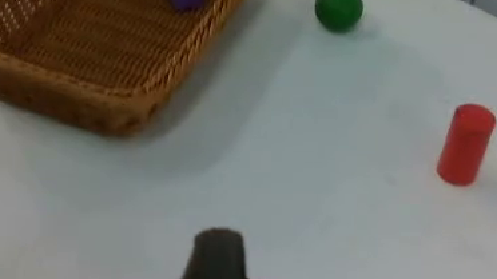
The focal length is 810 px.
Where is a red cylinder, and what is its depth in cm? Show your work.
Location: (472, 124)
Edge pixels: (453, 183), (479, 105)
Size in the image = √((479 - 453)² + (183 - 105)²) = 82 px
Actual size ≈ 6.4 cm
Depth = focal length × actual size / size in the image = 810 × 6.4 / 82 = 63.2 cm
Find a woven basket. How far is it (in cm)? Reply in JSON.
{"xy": [75, 38], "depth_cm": 73.4}
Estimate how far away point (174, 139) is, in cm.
64.9
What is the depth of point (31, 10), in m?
0.742
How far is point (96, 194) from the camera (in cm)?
60.0
